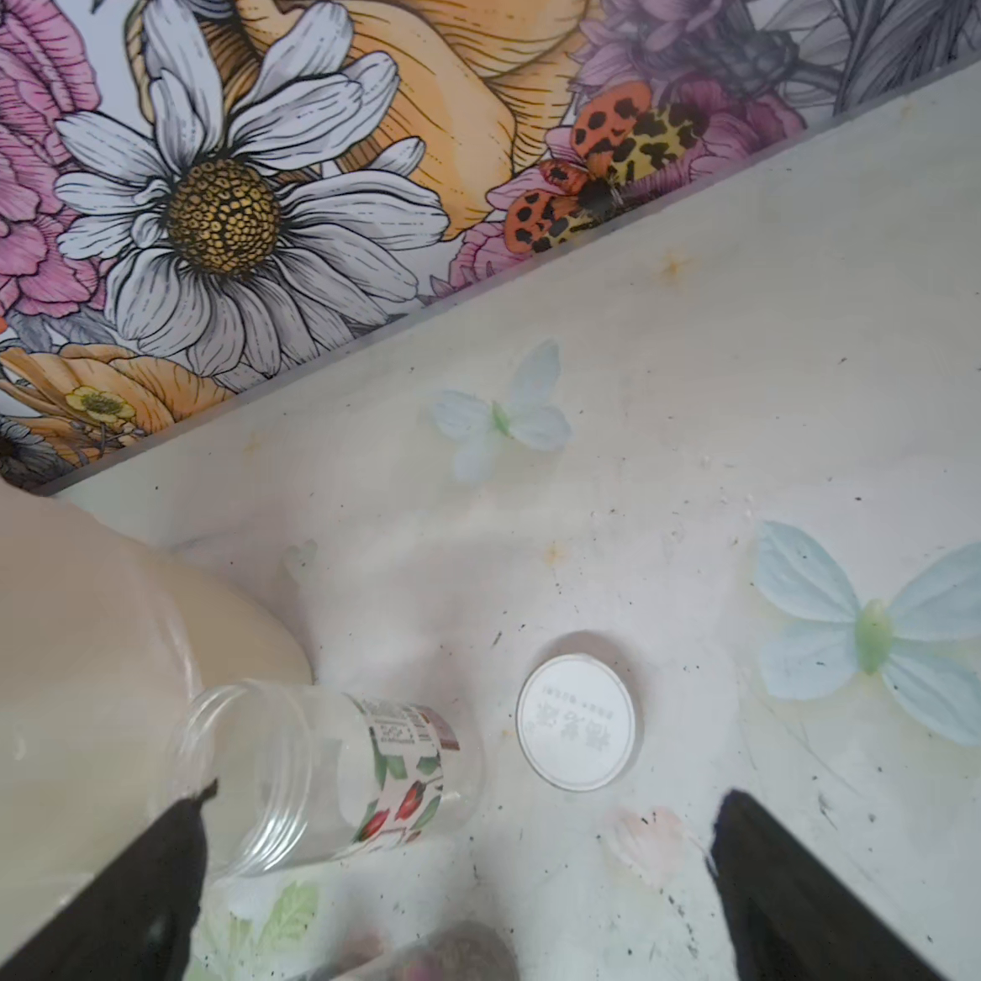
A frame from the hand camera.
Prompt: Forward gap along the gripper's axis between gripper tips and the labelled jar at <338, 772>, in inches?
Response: 3.6

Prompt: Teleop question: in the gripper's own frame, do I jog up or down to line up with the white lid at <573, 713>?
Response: down

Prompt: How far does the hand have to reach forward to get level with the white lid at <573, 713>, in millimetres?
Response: 160

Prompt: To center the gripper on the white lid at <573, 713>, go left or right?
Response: right

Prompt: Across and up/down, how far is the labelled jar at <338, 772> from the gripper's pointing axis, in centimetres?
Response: 4.7 to the left and 10.1 down

